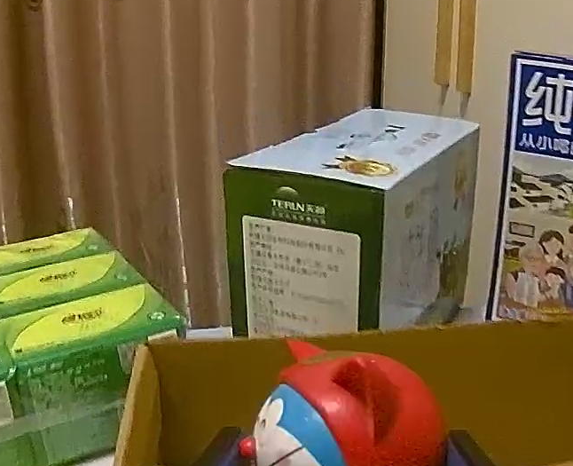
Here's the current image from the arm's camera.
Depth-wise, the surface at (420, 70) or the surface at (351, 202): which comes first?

The surface at (351, 202)

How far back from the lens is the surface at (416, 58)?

About 46.5 inches

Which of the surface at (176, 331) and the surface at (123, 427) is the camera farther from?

The surface at (176, 331)

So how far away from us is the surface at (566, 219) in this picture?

About 23.2 inches

